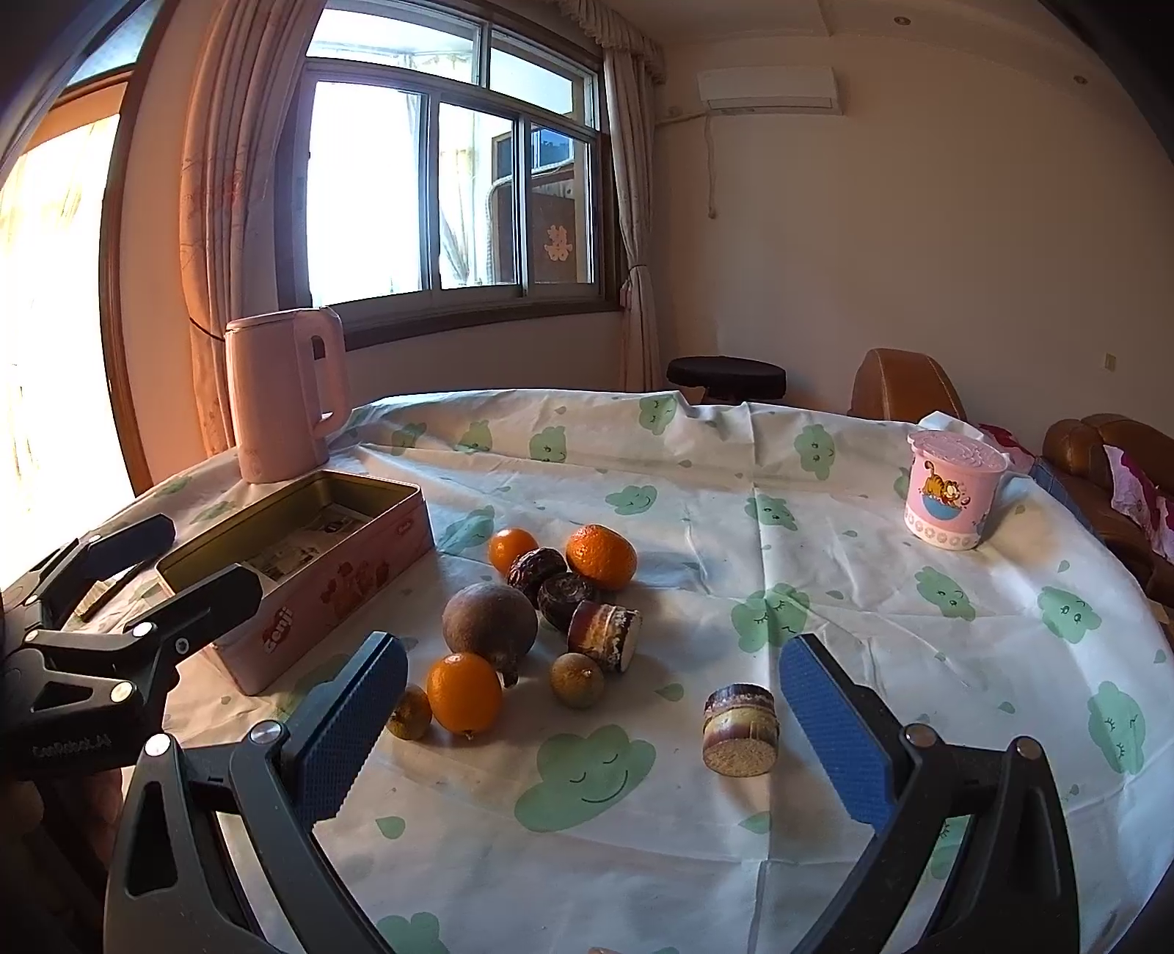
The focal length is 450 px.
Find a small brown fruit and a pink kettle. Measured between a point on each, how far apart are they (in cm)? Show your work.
Small brown fruit: pixel (577, 677), depth ≈ 19.9 cm
Pink kettle: pixel (279, 419), depth ≈ 46.2 cm
Offset in the image plane ≈ 43.2 cm
Depth offset = 46.2 - 19.9 = 26.3 cm
Straight-line distance = √(offset in the image plane² + depth offset²) = √(43.2² + 26.3²) = 50.6 cm
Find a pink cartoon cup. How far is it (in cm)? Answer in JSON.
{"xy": [955, 475], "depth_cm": 28.2}
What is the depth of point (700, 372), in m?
2.040
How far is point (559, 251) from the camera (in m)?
2.027
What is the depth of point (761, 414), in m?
0.463
